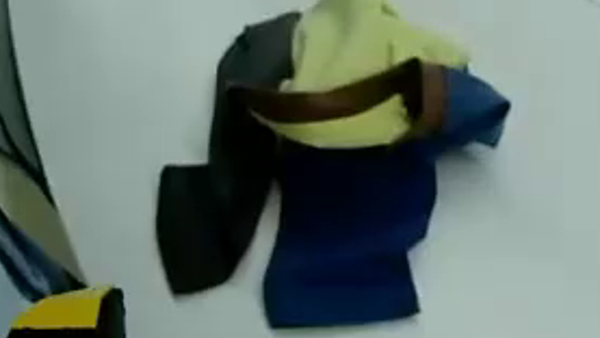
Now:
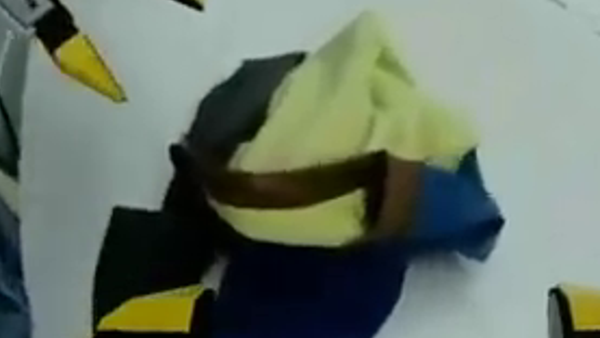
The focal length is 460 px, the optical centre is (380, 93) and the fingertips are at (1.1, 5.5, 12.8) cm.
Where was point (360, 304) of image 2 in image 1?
[403, 199]
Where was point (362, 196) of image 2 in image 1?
[400, 100]
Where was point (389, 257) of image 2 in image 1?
[422, 155]
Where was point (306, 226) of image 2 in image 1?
[360, 130]
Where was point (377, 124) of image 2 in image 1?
[395, 47]
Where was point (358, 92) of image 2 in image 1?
[371, 25]
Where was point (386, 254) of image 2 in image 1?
[421, 151]
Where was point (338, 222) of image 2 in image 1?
[386, 123]
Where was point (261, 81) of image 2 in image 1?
[268, 38]
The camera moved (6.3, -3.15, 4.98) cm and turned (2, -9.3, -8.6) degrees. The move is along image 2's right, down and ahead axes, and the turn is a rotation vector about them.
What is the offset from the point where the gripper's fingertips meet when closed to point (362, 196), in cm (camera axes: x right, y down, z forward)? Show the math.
In image 1: (400, 100)
Lens distortion: small
Corrected for the turn = (400, 100) rotated by (-2, 9.3, 8.6) degrees = (473, 125)
Shift in x = 473 - 362 = 111 px
Pixels from centre = 473 - 380 = 93 px
Depth = (focal length * move right - pixels from centre * move ahead) / shift = (460 * 6.3 - 93 * 4.98) / 111 = (2898 - 463.14) / 111 = 2434.86 / 111 = 21.9 cm
Right of the camera = (x - centre x) * depth / focal length = (362 - 380) * 21.9 / 460 = -0.9 cm
Down from the camera = (y - centre y) * depth / focal length = (196 - 93) * 21.9 / 460 = 4.9 cm
From the fingertips = (right, down, depth) - fingertips = (-0.9, 4.9, 21.9) - (1.1, 5.5, 12.8) = (-2.0, -0.6, 9.1) cm
Between the fingers? no
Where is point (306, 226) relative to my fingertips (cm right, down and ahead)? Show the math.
In image 1: (360, 130)
Lens distortion: small
Corrected for the turn = (360, 130) rotated by (-2, 9.3, 8.6) degrees = (428, 149)
Shift in x = 428 - 306 = 122 px
Pixels from centre = 428 - 380 = 48 px
Depth = (focal length * move right - pixels from centre * move ahead) / shift = (460 * 6.3 - 48 * 4.98) / 122 = (2898 - 239.04) / 122 = 2658.96 / 122 = 21.8 cm
Right of the camera ~ -3.7 cm
Down from the camera ~ 6.6 cm
From the fingertips = (right, down, depth) - fingertips = (-3.7, 6.6, 21.8) - (1.1, 5.5, 12.8) = (-4.8, 1.1, 9.0) cm
Between the fingers? no
